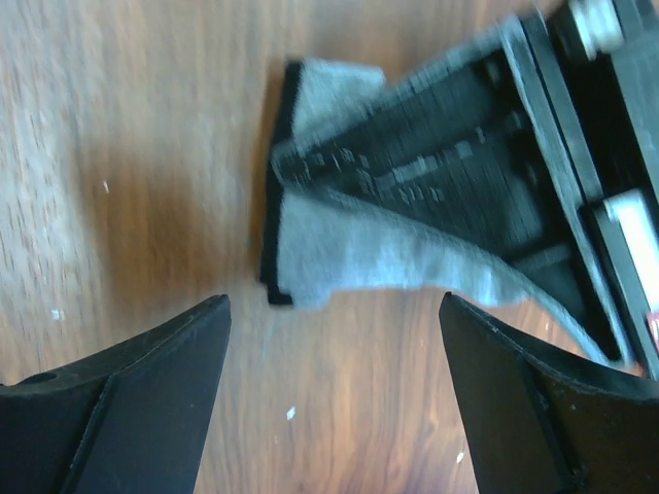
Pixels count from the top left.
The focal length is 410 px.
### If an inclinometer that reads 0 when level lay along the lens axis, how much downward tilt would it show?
60 deg

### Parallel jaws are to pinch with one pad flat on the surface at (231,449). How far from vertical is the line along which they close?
0 deg

